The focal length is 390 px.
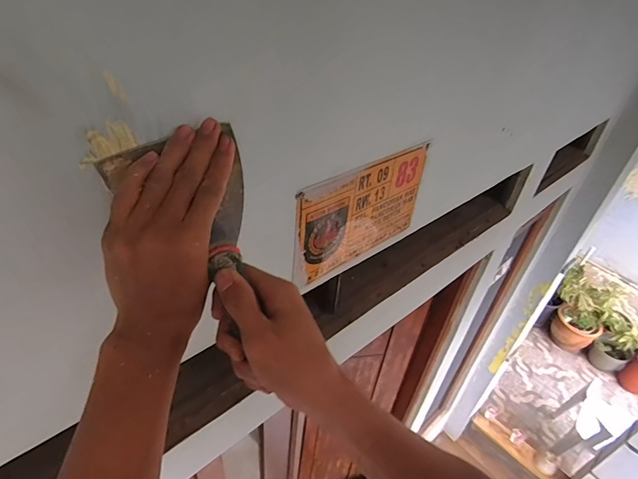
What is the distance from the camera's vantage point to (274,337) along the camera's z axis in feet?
0.887

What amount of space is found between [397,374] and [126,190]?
1470 millimetres

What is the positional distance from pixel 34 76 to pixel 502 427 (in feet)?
9.453

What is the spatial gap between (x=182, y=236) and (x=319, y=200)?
21.3 centimetres

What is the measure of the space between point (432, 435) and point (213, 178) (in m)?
2.752

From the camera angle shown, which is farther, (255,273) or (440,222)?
(440,222)

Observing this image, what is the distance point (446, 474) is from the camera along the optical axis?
0.308m

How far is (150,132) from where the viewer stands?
11.24 inches

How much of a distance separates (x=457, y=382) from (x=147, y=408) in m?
2.310

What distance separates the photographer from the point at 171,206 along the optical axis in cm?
27.5

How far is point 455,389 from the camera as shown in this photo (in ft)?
7.612

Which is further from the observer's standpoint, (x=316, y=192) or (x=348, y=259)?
(x=348, y=259)

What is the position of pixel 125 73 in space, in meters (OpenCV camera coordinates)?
(-0.124, -0.107, 0.258)

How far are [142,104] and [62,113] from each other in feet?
0.160

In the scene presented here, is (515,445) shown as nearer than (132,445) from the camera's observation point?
No

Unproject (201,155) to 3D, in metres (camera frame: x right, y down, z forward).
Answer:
(-0.085, -0.061, 0.287)

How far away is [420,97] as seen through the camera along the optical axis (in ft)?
3.146

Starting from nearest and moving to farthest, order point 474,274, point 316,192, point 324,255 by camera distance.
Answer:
point 316,192
point 324,255
point 474,274

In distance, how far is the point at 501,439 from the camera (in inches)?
94.58

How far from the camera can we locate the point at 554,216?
1445 millimetres

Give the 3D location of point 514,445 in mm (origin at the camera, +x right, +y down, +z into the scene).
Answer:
(1197, 1262, 2364)

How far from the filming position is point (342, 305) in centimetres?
71.5

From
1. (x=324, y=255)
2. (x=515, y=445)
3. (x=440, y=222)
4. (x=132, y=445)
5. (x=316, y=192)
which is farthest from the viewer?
(x=515, y=445)
